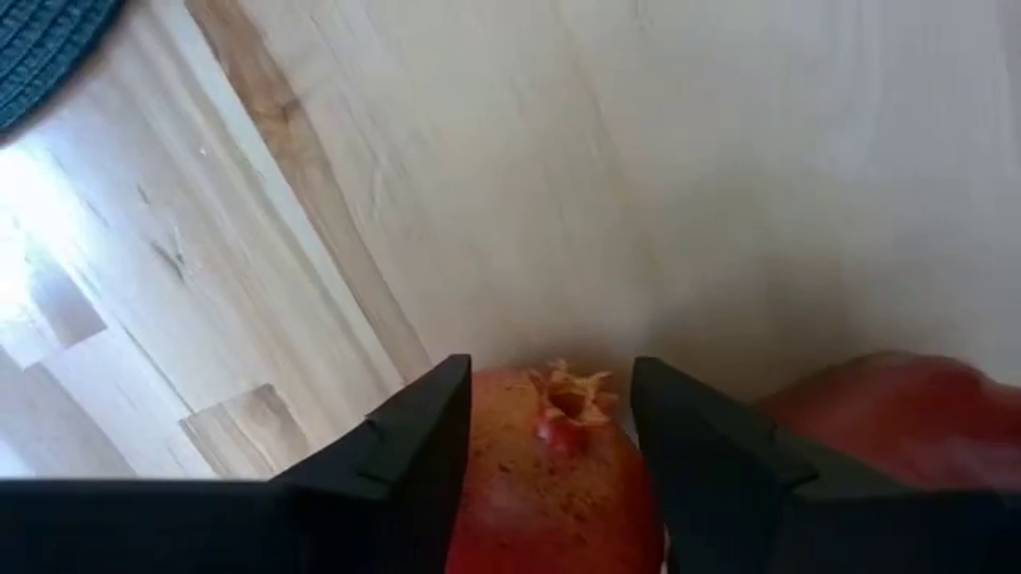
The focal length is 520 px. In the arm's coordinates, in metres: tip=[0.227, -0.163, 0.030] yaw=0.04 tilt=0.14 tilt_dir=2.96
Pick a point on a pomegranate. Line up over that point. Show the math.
Pomegranate: at (549, 477)
Where the gripper would land: (569, 300)
Error right in the image ≈ -0.001 m
Error up in the image ≈ -0.016 m
Image right, in the arm's axes = (cos(yaw), sin(yaw)) = (cos(0.04), sin(0.04)) = (0.999, 0.040)
Image up, in the arm's axes = (-sin(yaw), cos(yaw)) = (-0.040, 0.999)
Move = error right · image right + error up · image up = -0.001 · (0.999, 0.040) + (-0.016) · (-0.040, 0.999) = (0.000, -0.016) m
Goal = tip + move = (0.227, -0.163) + (0.000, -0.016) = (0.227, -0.179) m
Length of the move = √(0.000² + (-0.016)²) = 0.016 m
Lined up already (within 0.02 m)? 0.016 < 0.02, so yes
